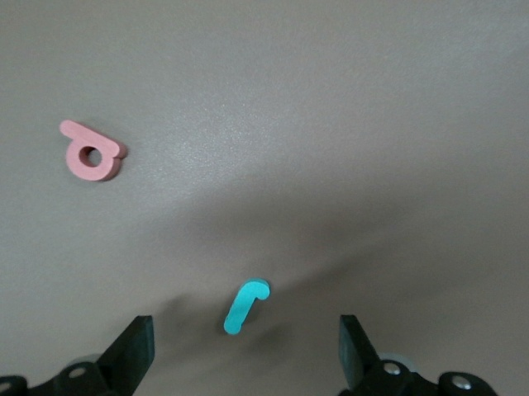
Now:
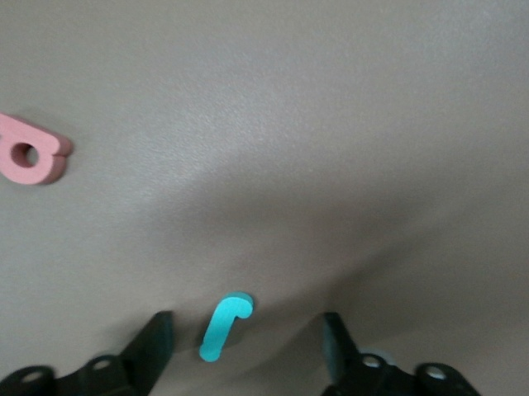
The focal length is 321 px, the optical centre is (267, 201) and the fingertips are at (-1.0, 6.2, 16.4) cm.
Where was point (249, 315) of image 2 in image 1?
[266, 297]
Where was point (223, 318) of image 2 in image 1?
[245, 298]
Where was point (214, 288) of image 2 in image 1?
[237, 274]
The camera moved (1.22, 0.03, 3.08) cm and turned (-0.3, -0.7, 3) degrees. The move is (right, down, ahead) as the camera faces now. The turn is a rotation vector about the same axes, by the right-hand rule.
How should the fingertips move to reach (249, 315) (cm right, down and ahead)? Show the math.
Match in image 1: (266, 297)
Lens distortion: small
With the camera's turn undone = (266, 297) rotated by (0.3, 0.7, -3) degrees = (275, 295)
Parallax in x = 275 - 249 = 26 px
Pixels from centre = 275 - 267 = 8 px
Depth = (focal length · move right - pixels from centre · move ahead) / parallax = (321 · 1.22 - 8 · 3.08) / 26 = (391.62 - 24.64) / 26 = 366.98 / 26 = 14.1 cm
Right of the camera = (x - centre x) · depth / focal length = (249 - 267) · 14.1 / 321 = -0.8 cm
Down from the camera = (y - centre y) · depth / focal length = (315 - 201) · 14.1 / 321 = 5.0 cm
Offset = (right, down, depth) - fingertips = (-0.8, 5.0, 14.1) - (-1.0, 6.2, 16.4) = (0.2, -1.2, -2.3) cm
Would the fingertips close on that exact spot? maybe
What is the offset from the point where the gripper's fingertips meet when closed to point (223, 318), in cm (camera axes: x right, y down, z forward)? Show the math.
Match in image 1: (245, 298)
Lens distortion: small
With the camera's turn undone = (245, 298) rotated by (0.3, 0.7, -3) degrees = (254, 297)
Parallax in x = 254 - 223 = 31 px
Pixels from centre = 254 - 267 = -13 px
Depth = (focal length · move right - pixels from centre · move ahead) / parallax = (321 · 1.22 - (-13) · 3.08) / 31 = (391.62 - (-40.04)) / 31 = 431.66 / 31 = 13.9 cm
Right of the camera = (x - centre x) · depth / focal length = (223 - 267) · 13.9 / 321 = -1.9 cm
Down from the camera = (y - centre y) · depth / focal length = (318 - 201) · 13.9 / 321 = 5.1 cm
Offset = (right, down, depth) - fingertips = (-1.9, 5.1, 13.9) - (-1.0, 6.2, 16.4) = (-0.9, -1.1, -2.5) cm
Would the fingertips close on that exact spot? maybe
